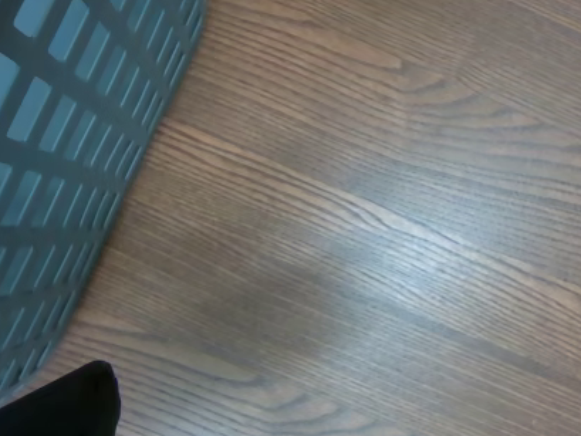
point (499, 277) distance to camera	36.1 cm.
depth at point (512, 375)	35.5 cm.
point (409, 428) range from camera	35.7 cm.
